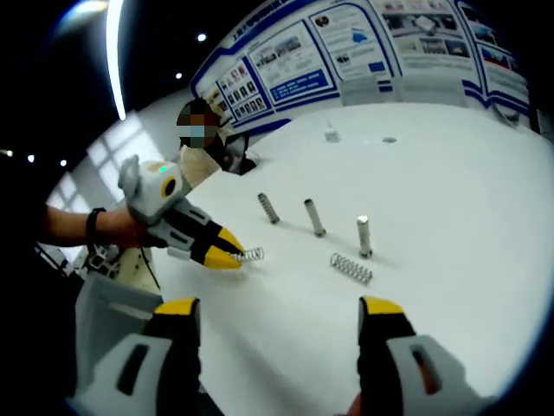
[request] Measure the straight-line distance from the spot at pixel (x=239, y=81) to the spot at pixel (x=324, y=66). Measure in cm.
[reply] The vector from the spot at pixel (x=239, y=81) to the spot at pixel (x=324, y=66) has a length of 168.7 cm.
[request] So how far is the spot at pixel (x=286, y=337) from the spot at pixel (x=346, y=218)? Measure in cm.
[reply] Between the spot at pixel (x=286, y=337) and the spot at pixel (x=346, y=218), the distance is 17.7 cm.
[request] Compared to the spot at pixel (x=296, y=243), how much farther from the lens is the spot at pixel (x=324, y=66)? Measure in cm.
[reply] The spot at pixel (x=324, y=66) is more remote from the camera than the spot at pixel (x=296, y=243) by 135.8 cm.
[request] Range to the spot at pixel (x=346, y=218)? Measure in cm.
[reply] Relative to the camera, the spot at pixel (x=346, y=218) sits at a depth of 25.0 cm.
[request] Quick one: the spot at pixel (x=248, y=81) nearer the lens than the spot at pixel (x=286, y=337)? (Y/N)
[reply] N.
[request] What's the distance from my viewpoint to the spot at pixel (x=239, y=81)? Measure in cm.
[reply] Along the camera's viewing axis, the spot at pixel (x=239, y=81) is 256.7 cm out.
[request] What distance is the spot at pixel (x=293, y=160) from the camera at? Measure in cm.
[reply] Measured from the camera, the spot at pixel (x=293, y=160) is 50.1 cm away.
